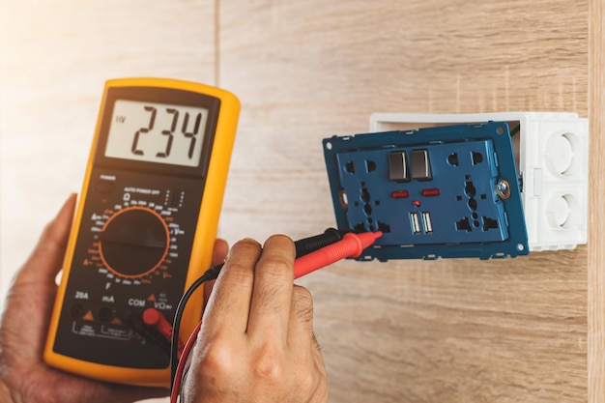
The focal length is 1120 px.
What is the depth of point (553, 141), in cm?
61.9
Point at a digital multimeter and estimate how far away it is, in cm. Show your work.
Pixel: (143, 226)
Endpoints: (100, 377), (184, 81)
Size in the image = sqrt((184 - 100)^2 + (377 - 81)^2) = 308 px
Actual size: about 20.4 cm
Depth = focal length * actual size / size in the image = 1120 * 20.4 / 308 = 74.2 cm
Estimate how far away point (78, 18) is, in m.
0.959
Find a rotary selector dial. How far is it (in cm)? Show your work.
Pixel: (133, 242)
Endpoints: (108, 269), (158, 215)
Size in the image = sqrt((158 - 108)^2 + (269 - 215)^2) = 74 px
Actual size: about 4.8 cm
Depth = focal length * actual size / size in the image = 1120 * 4.8 / 74 = 72.6 cm
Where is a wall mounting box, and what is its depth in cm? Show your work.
Pixel: (534, 164)
Endpoints: (372, 114), (587, 203)
Size in the image = sqrt((587 - 372)^2 + (203 - 114)^2) = 233 px
Actual size: about 12.9 cm
Depth = focal length * actual size / size in the image = 1120 * 12.9 / 233 = 62.0 cm
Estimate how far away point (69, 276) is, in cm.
74.8
